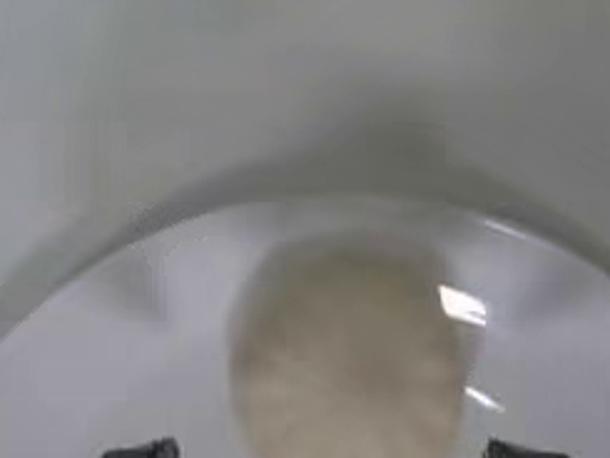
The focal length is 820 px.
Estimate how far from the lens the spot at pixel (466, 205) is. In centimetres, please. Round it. The camera is 30 cm from the spot at pixel (466, 205).
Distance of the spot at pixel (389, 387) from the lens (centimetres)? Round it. About 29 cm.
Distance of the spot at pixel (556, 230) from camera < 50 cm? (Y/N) Y
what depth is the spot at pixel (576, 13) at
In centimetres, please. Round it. Roughly 32 cm.
